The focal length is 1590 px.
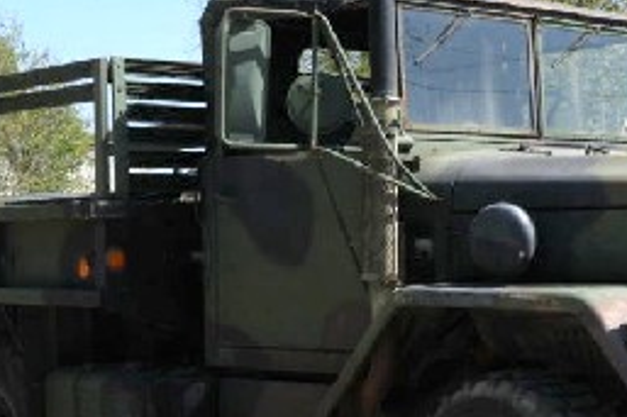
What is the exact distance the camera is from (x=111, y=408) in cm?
705

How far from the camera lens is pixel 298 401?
632 centimetres

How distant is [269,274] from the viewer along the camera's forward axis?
21.3 feet

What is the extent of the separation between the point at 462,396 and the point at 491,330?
26cm

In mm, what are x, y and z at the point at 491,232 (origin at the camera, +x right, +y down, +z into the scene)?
(613, 83, 5471)

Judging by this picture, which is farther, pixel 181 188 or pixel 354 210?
pixel 181 188

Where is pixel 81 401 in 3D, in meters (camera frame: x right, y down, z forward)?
(-1.04, 0.87, 7.22)

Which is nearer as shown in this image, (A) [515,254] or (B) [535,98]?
(A) [515,254]

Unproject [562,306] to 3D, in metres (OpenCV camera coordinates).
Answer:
(0.77, 0.30, 4.88)

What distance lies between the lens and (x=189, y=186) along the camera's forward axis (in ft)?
24.2

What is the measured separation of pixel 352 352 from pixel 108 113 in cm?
180

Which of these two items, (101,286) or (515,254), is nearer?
(515,254)

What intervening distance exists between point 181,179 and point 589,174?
95.9 inches

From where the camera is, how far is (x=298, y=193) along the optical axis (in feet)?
20.8

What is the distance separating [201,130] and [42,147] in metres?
15.4

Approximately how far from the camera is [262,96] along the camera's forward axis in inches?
260

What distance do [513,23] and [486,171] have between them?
39.6 inches

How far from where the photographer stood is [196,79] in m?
7.49

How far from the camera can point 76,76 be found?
7.32 meters

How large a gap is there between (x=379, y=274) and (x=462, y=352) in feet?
1.36

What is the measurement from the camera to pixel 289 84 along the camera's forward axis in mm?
6554
